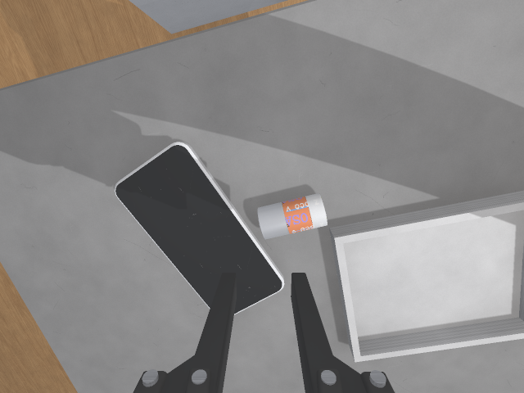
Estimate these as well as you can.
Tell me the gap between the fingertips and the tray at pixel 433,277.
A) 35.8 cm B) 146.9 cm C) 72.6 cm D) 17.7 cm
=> D
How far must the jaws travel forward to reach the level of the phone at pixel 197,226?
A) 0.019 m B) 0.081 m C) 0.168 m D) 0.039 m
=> B
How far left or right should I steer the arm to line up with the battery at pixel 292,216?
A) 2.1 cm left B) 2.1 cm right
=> B
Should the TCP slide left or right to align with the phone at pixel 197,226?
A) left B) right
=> A
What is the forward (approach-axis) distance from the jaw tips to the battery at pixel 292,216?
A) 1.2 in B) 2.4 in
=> B
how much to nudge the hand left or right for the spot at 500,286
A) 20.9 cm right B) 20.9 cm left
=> A
